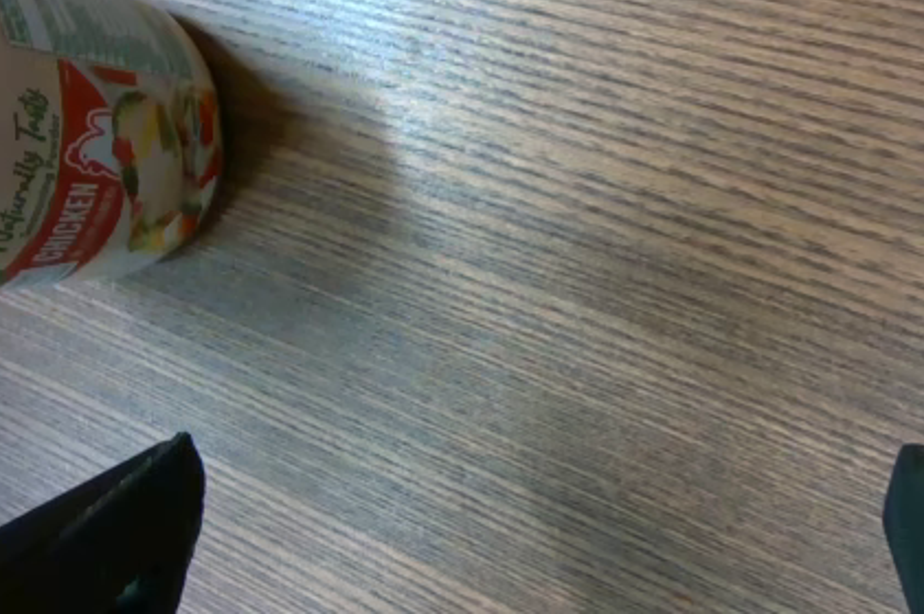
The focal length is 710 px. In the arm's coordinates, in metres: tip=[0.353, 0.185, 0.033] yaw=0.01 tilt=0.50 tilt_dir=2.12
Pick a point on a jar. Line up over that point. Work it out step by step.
Jar: at (47, 110)
Where the gripper would land: (607, 395)
Gap right in the picture ≈ -0.087 m
Gap up in the picture ≈ 0.052 m
Picture right, in the arm's axes = (cos(yaw), sin(yaw)) = (cos(0.01), sin(0.01)) = (1.000, 0.010)
Picture up, in the arm's axes = (-sin(yaw), cos(yaw)) = (-0.010, 1.000)
Move = gap right * picture right + gap up * picture up = -0.087 * (1.000, 0.010) + 0.052 * (-0.010, 1.000) = (-0.088, 0.051) m
New position = tip + move = (0.353, 0.185) + (-0.088, 0.051) = (0.265, 0.236) m
Distance to move = sqrt((-0.088)^2 + 0.051^2) = 0.102 m
Lined up before moving (within 0.02 m)? 0.102 >= 0.02, so no
